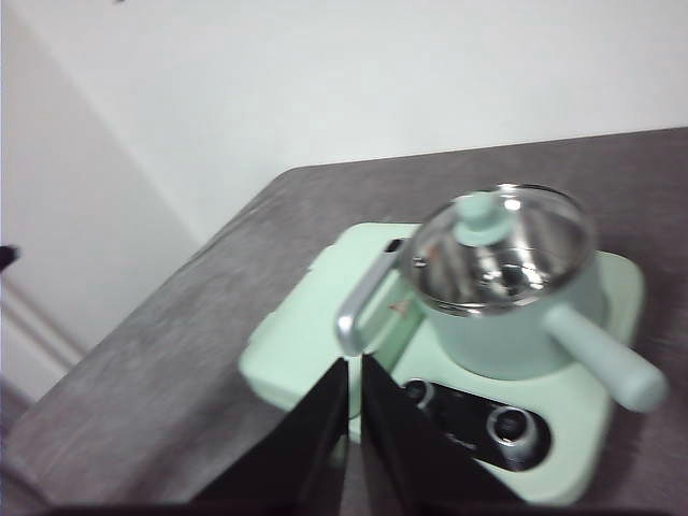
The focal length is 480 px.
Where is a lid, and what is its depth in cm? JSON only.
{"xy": [505, 244], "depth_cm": 39.7}
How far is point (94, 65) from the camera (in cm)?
124.8
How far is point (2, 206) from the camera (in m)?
1.197
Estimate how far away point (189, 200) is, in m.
1.489
